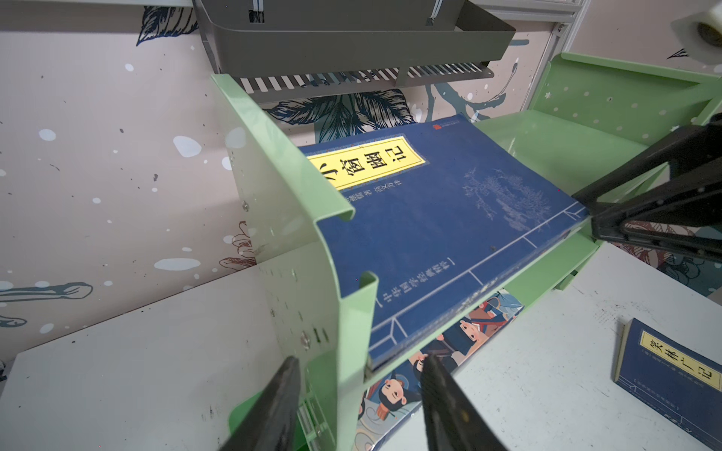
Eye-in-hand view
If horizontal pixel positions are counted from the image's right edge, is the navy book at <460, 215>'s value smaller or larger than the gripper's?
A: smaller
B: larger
A: smaller
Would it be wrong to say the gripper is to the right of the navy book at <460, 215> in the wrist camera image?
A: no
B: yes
B: yes
